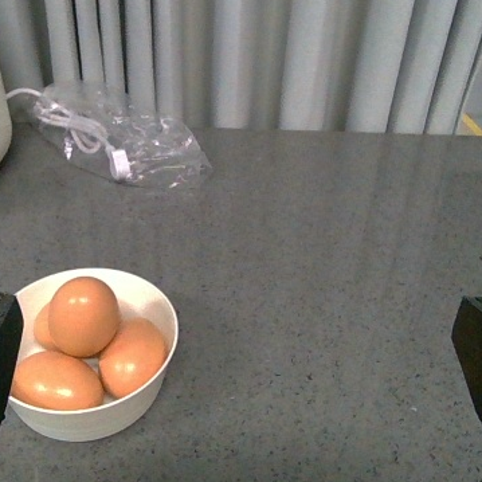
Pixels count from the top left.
you're the gripper. is the white bowl seen at (x=140, y=298) less than 40 cm from your fingertips? Yes.
you're the gripper. is the egg seen at (x=51, y=379) less than 33 cm from your fingertips? Yes.
